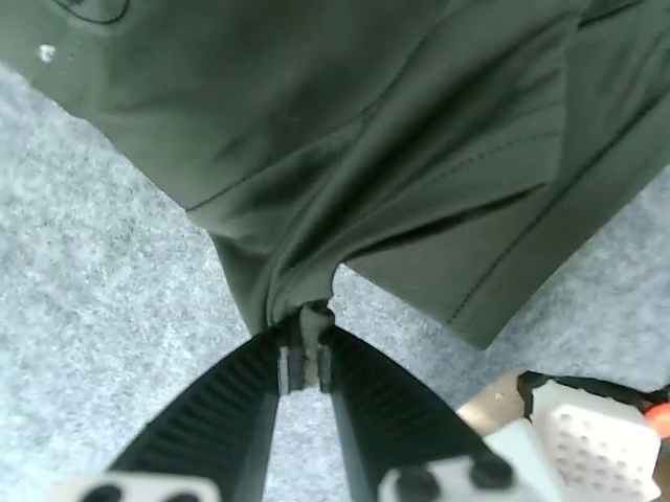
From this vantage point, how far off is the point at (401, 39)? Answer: 0.132 m
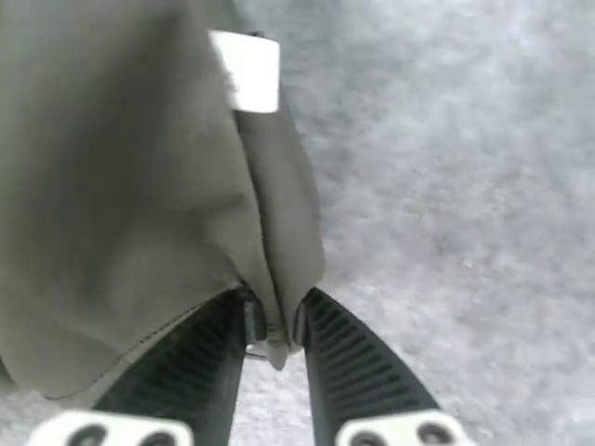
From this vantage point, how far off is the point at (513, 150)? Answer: 0.142 m
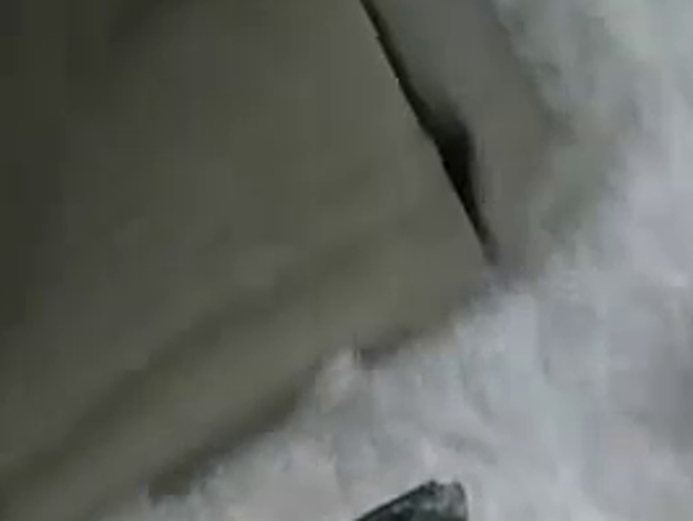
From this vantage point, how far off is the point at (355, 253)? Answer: 0.178 m
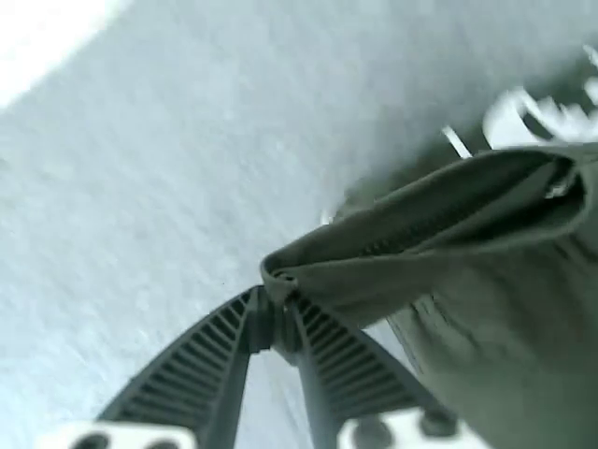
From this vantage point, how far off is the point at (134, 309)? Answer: 0.332 m
